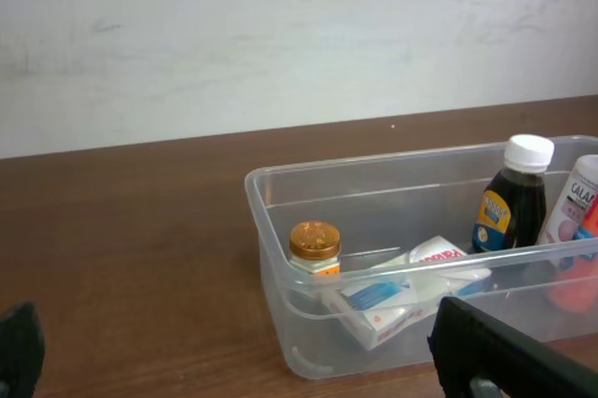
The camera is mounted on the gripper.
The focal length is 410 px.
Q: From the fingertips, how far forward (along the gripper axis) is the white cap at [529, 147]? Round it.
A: Roughly 22 cm
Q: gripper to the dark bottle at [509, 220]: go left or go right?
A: Right
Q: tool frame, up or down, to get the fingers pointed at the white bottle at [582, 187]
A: Down
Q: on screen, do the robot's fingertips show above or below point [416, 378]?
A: Above
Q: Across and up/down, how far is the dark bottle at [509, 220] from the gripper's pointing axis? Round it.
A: 22 cm to the right, 10 cm down
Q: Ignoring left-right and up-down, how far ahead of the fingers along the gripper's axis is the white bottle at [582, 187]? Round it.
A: Roughly 21 cm
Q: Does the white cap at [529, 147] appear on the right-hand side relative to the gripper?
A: Yes
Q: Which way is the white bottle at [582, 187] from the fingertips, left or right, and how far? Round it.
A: 27 cm to the right
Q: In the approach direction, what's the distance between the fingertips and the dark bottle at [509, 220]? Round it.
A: Roughly 21 cm
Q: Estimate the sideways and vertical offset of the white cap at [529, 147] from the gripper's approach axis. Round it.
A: 22 cm to the right, 4 cm down
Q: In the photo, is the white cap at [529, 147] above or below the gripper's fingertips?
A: Above
